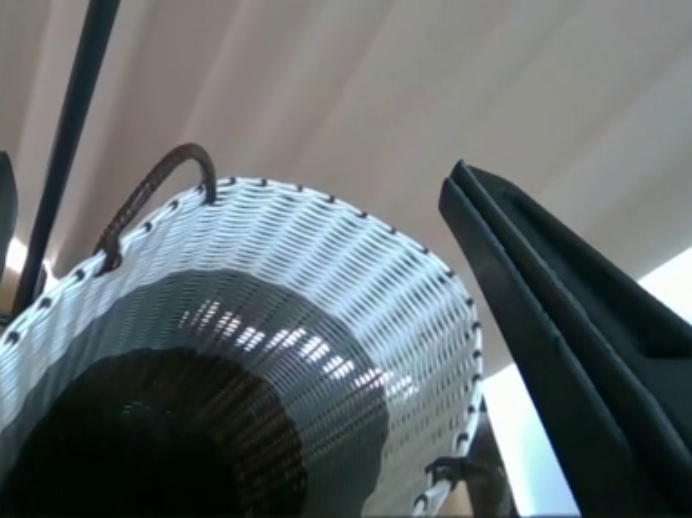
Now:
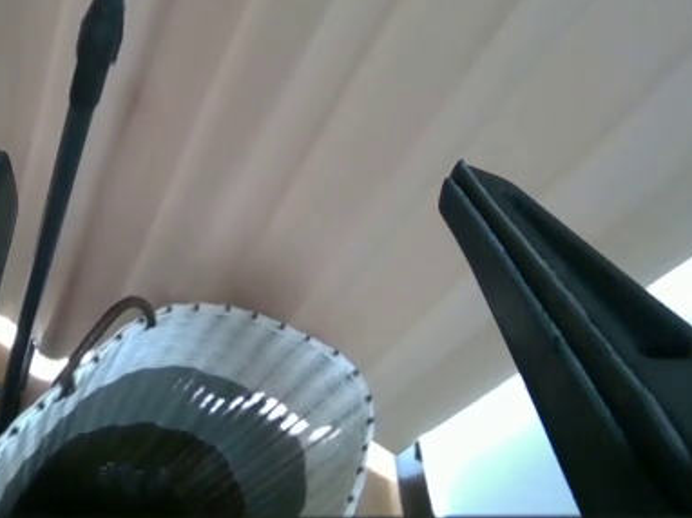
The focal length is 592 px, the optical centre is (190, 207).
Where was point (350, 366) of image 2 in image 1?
[443, 266]
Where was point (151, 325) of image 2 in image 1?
[209, 198]
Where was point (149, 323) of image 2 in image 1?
[208, 194]
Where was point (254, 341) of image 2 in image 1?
[327, 236]
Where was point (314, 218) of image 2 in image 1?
[395, 94]
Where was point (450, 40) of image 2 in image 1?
out of view
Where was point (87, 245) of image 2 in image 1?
[117, 136]
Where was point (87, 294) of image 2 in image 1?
[113, 204]
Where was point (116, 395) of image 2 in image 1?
[156, 306]
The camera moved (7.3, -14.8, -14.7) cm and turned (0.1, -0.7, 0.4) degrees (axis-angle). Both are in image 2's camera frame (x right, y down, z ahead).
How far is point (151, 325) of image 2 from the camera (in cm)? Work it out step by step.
In image 1: (209, 198)
Lens distortion: small
Without the rotation = (209, 198) rotated by (-0.1, 0.7, -0.4) degrees = (216, 199)
Parallax in y = 199 - 325 = -126 px
Pixels from centre = 199 - 207 = -8 px
Depth = (focal length * move down - pixels from centre * move ahead) / parallax = (592 * (-14.8) - (-8) * (-14.7)) / (-126) = (-8761.6 - 117.6) / (-126) = -8879.2 / (-126) = 70.5 cm
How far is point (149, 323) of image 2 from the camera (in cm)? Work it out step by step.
In image 1: (208, 194)
Lens distortion: small
Without the rotation = (208, 194) rotated by (-0.1, 0.7, -0.4) degrees = (215, 195)
Parallax in y = 195 - 323 = -128 px
Pixels from centre = 195 - 207 = -12 px
Depth = (focal length * move down - pixels from centre * move ahead) / parallax = (592 * (-14.8) - (-12) * (-14.7)) / (-128) = (-8761.6 - 176.4) / (-128) = -8938 / (-128) = 69.8 cm
